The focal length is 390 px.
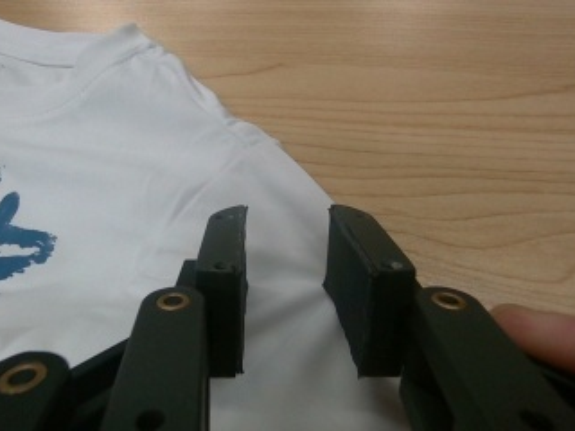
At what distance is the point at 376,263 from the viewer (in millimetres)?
74

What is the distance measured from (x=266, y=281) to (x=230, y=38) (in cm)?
12.9

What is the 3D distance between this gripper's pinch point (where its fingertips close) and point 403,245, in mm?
36

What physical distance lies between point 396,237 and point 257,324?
0.053 metres

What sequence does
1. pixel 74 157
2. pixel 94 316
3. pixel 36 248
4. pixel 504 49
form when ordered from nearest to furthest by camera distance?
pixel 94 316
pixel 36 248
pixel 74 157
pixel 504 49

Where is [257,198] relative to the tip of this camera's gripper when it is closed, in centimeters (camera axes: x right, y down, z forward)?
(-0.8, -1.1, 0.1)

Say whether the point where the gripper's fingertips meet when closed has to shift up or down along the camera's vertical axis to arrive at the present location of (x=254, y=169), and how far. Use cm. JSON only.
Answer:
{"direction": "up", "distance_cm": 2.1}

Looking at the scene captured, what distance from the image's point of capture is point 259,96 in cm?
15.7

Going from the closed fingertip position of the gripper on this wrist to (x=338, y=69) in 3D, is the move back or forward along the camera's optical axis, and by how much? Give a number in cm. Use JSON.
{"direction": "forward", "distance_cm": 5.0}

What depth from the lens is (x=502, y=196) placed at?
12.7cm

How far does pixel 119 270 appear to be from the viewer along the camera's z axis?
0.341 feet

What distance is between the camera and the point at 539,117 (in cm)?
14.3

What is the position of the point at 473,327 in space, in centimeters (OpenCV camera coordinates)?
(2.9, 1.8, 6.4)

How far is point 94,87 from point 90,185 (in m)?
0.058

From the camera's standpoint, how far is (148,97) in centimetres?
15.6

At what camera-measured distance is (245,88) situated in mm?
160

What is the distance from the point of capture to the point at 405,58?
163mm

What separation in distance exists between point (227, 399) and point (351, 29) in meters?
0.158

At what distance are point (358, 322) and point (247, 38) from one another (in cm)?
14.6

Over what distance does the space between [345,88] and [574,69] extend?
0.275 feet

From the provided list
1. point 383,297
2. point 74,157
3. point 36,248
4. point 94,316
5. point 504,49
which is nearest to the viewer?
point 383,297

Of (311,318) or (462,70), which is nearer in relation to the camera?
(311,318)

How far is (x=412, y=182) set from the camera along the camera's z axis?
0.433 ft

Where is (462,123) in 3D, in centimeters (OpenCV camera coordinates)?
(6.2, -3.3, 14.4)

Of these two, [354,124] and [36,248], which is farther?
[354,124]

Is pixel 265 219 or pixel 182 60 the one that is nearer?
pixel 265 219

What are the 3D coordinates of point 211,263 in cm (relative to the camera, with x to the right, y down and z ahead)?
(-1.5, 0.9, 7.5)
